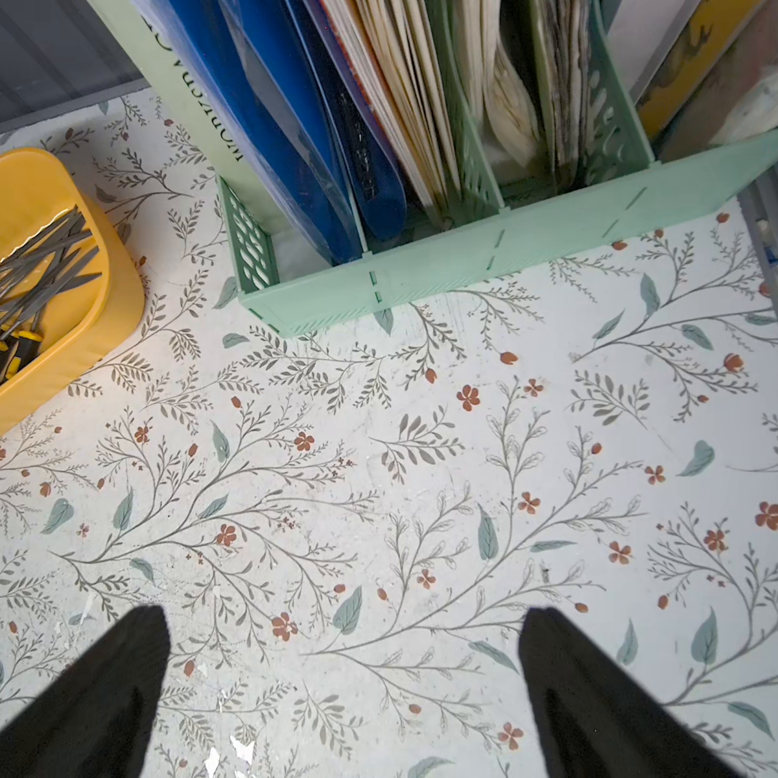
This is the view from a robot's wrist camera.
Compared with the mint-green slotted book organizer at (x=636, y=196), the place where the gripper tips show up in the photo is lower.
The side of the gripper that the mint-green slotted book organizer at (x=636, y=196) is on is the right.
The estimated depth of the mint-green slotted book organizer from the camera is 254 mm.
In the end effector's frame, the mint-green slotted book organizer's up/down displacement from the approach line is 65 mm up.
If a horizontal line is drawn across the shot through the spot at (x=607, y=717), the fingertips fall above it.
